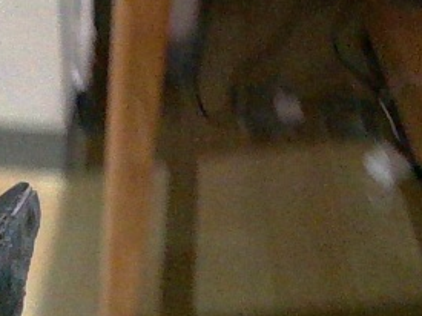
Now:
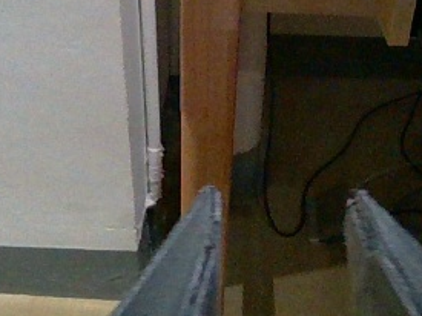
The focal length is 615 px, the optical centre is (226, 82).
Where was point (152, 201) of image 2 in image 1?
[82, 82]
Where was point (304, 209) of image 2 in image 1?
[234, 97]
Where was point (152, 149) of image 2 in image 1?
[83, 28]
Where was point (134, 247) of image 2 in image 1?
[62, 128]
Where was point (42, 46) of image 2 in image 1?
out of view
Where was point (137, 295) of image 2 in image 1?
on the gripper
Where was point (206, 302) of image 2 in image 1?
on the gripper
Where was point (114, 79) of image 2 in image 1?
out of view
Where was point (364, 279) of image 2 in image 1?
on the gripper
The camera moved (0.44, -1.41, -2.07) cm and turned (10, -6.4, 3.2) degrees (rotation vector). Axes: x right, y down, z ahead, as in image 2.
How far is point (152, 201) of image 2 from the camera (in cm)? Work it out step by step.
Match in image 1: (82, 82)
Lens distortion: small
Without the rotation = (82, 82) rotated by (-10, 6.4, -3.2) degrees = (155, 196)
Shift in y = 196 - 201 = -5 px, too small to triangulate
Depth by eye ≈ 98.6 cm
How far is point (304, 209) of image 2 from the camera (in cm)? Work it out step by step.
Match in image 1: (234, 97)
Lens distortion: small
Without the rotation = (234, 97) rotated by (-10, 6.4, -3.2) degrees = (308, 204)
Shift in y = 204 - 209 = -5 px, too small to triangulate
Depth by eye ≈ 118.1 cm
